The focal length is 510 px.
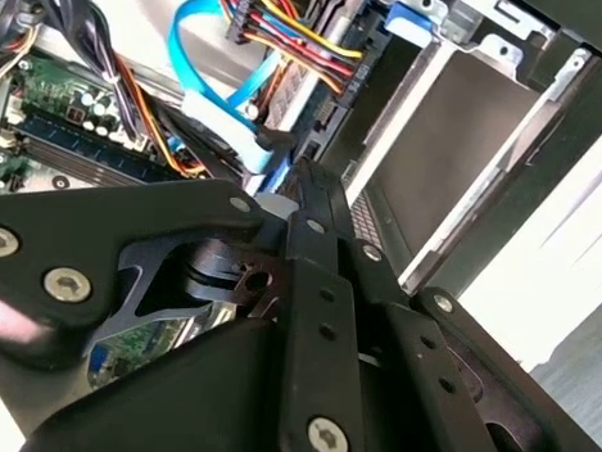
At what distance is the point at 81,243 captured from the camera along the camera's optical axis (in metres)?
0.08

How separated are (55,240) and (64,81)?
29.0cm

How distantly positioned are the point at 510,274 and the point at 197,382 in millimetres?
428

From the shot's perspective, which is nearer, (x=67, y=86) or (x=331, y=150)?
(x=331, y=150)

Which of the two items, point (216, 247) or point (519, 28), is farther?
point (519, 28)

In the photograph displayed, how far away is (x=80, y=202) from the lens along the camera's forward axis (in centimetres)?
8.7

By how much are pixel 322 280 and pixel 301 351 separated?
0.02 meters

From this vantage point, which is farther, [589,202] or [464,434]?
[589,202]

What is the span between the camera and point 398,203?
1.045 ft

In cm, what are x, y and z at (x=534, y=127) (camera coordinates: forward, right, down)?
(20.1, 9.1, -3.8)

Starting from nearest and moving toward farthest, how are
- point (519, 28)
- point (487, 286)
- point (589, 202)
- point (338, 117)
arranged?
point (519, 28)
point (338, 117)
point (589, 202)
point (487, 286)

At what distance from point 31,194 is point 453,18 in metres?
0.16

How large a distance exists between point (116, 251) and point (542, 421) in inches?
3.25

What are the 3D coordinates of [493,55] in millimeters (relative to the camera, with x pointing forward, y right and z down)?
(194, 72, -64)

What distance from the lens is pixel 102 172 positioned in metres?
0.34

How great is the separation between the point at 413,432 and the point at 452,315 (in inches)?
1.72

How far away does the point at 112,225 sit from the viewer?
8.6 cm

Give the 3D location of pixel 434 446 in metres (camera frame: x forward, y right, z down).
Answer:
(0.073, 0.019, 0.031)

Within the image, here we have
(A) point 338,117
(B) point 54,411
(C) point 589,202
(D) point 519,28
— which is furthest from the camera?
(C) point 589,202

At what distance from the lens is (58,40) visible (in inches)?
12.40

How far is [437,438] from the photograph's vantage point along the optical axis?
73 mm

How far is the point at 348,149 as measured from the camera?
0.22m

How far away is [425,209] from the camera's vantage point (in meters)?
0.28
